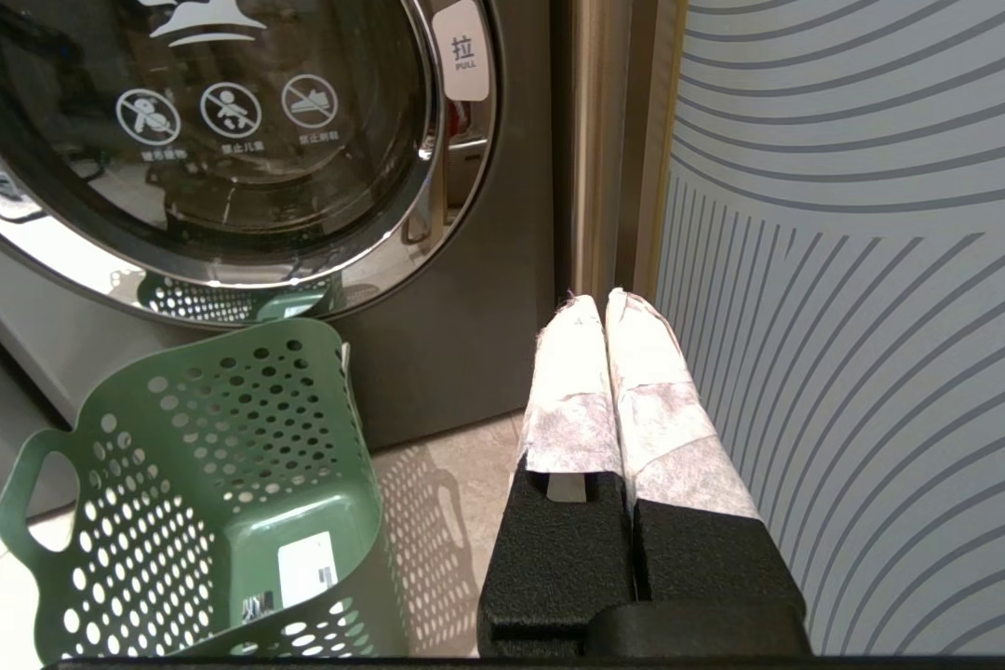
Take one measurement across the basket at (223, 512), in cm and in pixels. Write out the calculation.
Physical size ≈ 43.1 cm
Endpoints: (18, 557), (375, 480)
Size in the image = √((375 - 18)² + (557 - 480)²) = 365 px
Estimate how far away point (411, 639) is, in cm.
73.8
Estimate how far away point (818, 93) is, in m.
0.235
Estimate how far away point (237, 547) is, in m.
0.838
